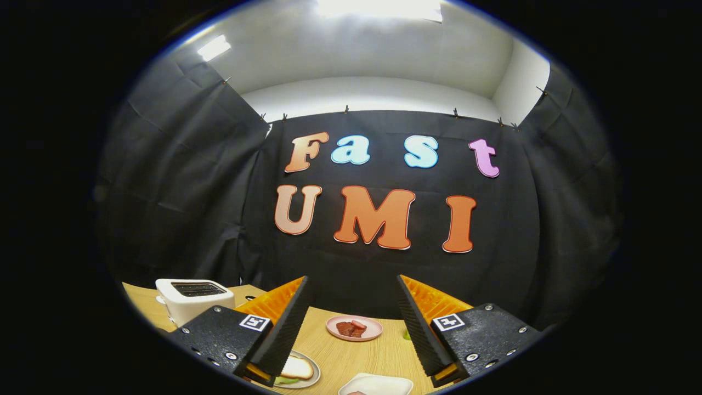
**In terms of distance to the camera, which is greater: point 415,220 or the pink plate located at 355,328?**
point 415,220

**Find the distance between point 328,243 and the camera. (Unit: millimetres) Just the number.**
870

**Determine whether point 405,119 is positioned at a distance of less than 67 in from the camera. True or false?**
True

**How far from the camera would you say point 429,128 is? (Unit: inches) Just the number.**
38.3

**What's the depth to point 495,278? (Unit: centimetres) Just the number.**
60.2

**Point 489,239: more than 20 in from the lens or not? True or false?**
True

